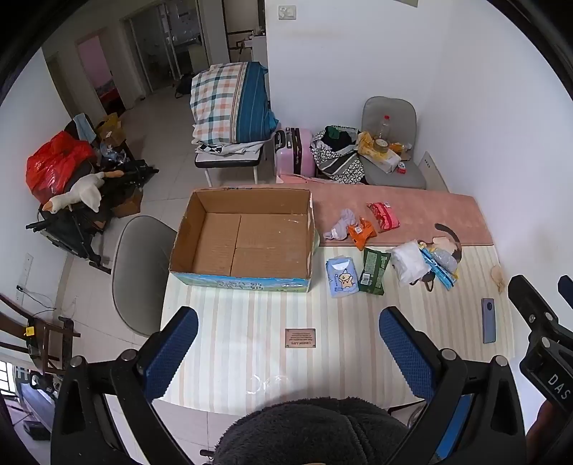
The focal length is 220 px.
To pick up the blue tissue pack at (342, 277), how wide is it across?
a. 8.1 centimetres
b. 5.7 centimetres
a.
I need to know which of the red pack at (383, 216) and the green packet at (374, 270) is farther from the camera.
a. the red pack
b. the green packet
a.
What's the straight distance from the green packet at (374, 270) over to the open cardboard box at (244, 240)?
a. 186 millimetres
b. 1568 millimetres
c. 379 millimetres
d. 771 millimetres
c.
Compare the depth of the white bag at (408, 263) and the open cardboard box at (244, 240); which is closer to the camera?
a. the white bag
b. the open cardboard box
a.
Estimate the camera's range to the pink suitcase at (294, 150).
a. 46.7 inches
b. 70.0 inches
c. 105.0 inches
a.
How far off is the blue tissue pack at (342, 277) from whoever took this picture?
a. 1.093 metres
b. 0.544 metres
b.
